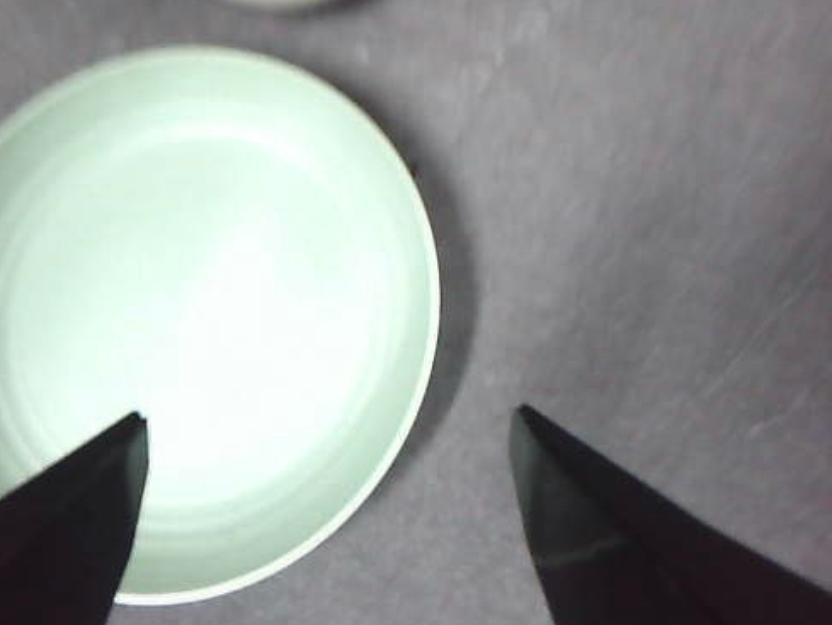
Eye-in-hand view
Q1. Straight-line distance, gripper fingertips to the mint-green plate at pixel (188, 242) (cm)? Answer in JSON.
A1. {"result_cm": 18.9}

